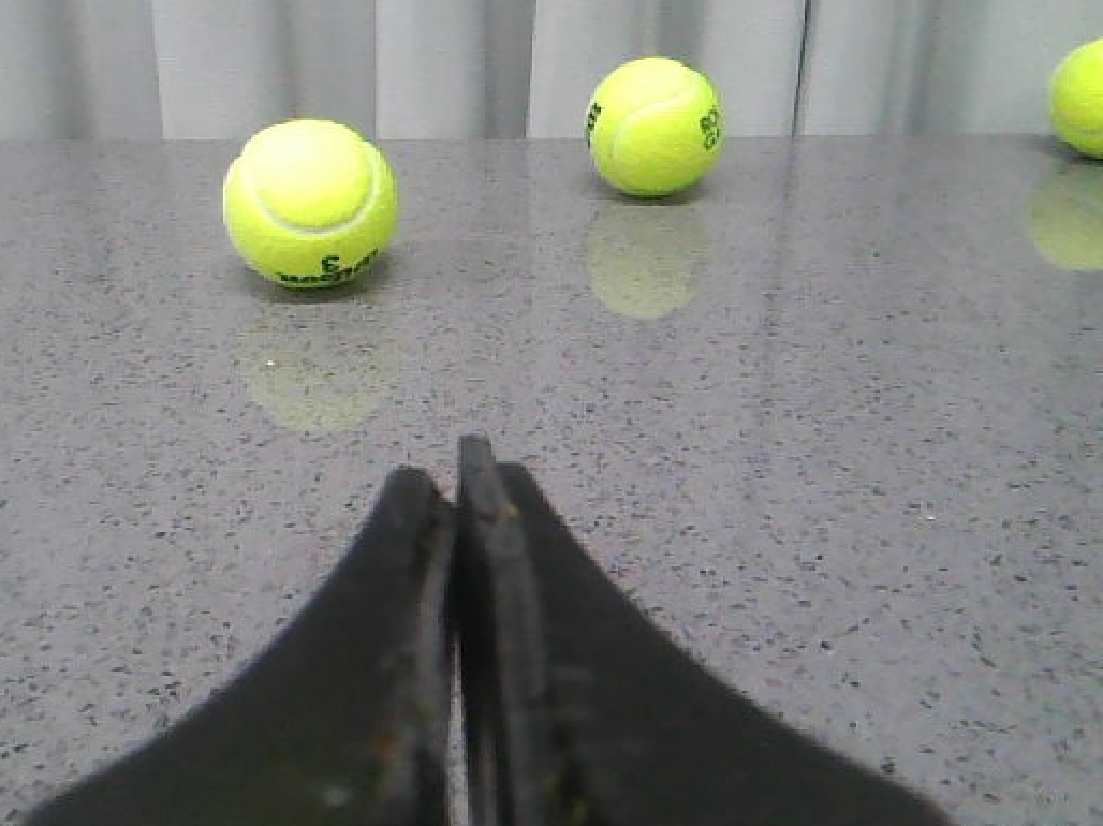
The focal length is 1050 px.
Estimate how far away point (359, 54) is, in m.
0.65
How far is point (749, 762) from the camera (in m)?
0.06
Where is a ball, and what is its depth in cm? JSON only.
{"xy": [310, 192], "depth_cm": 40.1}
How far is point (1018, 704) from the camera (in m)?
0.21
